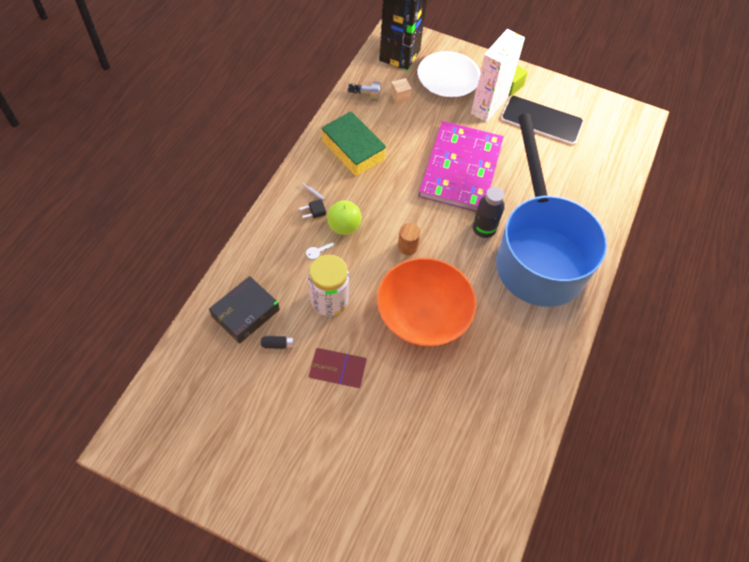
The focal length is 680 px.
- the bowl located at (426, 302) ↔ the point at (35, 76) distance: 6.5 ft.
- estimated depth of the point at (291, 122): 7.9 ft.
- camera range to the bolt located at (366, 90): 4.5 ft.
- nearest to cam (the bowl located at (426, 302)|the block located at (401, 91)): The bowl.
